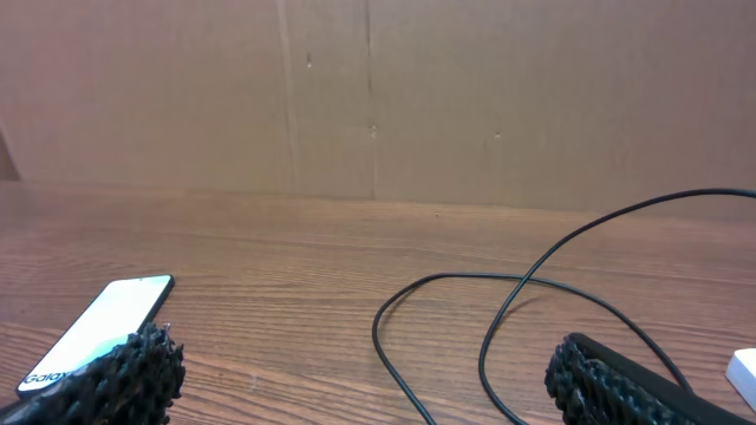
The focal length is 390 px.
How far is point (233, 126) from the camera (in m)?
0.673
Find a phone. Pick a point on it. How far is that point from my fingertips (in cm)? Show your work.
Where the fingertips would meet: at (373, 351), depth: about 9.5 cm
Phone: at (124, 307), depth: about 40.4 cm
Ahead = object depth - fingertip depth = 40.4 - 9.5 = 30.9 cm
Right of the fingertips: about -26.5 cm
Down from the fingertips: about 6.8 cm
Total distance = sqrt(ahead^2 + right^2 + down^2) = sqrt(30.9^2 + (-26.5)^2 + 6.8^2) = 41.3 cm
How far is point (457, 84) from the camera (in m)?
0.557
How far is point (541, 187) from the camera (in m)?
0.583
